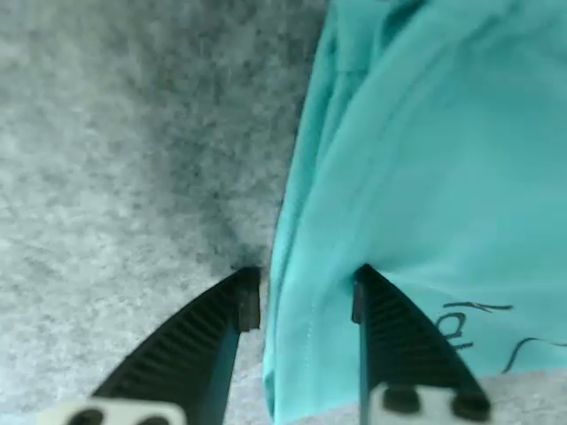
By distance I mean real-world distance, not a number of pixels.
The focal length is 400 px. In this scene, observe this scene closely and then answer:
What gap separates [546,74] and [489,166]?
0.024 metres

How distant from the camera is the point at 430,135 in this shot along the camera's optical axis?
0.092 metres

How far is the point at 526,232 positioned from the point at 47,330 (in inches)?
5.71

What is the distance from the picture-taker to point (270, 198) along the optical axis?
10.0 centimetres

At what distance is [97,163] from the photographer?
0.087 metres

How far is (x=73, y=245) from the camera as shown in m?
0.100

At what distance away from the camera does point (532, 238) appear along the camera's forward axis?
0.119 metres

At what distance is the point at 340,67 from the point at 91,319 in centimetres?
10.0

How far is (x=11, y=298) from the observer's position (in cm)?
10.9

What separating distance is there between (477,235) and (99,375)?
133 millimetres

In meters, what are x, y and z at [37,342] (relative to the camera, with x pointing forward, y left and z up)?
(0.123, 0.076, -0.039)

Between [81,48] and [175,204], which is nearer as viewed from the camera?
[81,48]

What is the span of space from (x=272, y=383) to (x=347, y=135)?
0.103m

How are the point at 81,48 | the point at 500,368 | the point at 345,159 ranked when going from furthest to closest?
the point at 500,368
the point at 345,159
the point at 81,48

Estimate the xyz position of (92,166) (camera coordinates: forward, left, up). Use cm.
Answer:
(8.7, 4.1, 1.0)

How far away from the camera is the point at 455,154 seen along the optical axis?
0.318 feet

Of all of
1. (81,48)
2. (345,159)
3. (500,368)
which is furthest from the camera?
(500,368)

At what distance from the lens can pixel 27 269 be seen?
0.339ft

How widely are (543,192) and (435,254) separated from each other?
0.033 meters

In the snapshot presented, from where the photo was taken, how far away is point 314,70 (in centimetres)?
8.1

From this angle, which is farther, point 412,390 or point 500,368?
point 500,368

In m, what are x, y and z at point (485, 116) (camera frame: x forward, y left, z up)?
(0.091, -0.046, 0.022)

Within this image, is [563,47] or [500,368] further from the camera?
[500,368]
